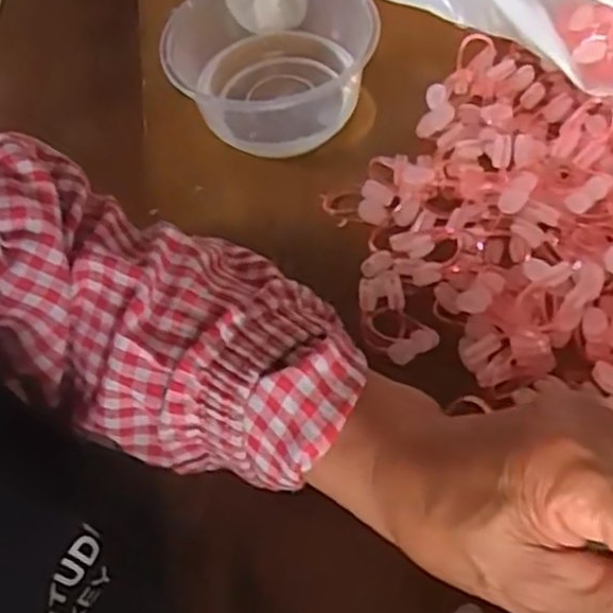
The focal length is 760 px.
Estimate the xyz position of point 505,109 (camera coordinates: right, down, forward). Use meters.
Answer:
(0.109, -0.108, 0.412)

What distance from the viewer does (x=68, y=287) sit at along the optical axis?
0.31m

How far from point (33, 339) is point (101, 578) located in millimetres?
105

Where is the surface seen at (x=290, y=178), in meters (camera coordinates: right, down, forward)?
(-0.009, -0.074, 0.432)

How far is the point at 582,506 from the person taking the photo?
22.2 cm

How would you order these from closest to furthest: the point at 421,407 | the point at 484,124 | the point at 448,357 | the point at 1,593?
the point at 1,593, the point at 421,407, the point at 448,357, the point at 484,124

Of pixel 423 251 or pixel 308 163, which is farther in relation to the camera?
pixel 308 163

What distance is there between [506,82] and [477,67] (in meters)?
0.03

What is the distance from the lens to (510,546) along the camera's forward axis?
9.42 inches

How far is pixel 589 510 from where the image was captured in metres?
0.22

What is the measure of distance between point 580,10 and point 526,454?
0.27 meters

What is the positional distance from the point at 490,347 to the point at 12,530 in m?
0.21

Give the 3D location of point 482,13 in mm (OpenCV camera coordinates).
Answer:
(99, -165, 418)

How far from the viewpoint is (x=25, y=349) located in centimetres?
31.6

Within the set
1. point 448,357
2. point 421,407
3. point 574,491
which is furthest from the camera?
point 448,357

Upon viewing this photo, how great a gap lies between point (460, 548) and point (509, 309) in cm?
13.3

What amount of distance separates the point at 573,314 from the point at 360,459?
12.8cm

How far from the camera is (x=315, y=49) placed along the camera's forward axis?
17.38 inches

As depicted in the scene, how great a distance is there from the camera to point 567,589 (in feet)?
0.77

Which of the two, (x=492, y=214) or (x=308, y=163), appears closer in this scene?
(x=492, y=214)

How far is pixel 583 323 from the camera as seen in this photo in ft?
1.14

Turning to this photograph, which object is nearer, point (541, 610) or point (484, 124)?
point (541, 610)

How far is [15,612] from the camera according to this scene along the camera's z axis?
26.8 cm
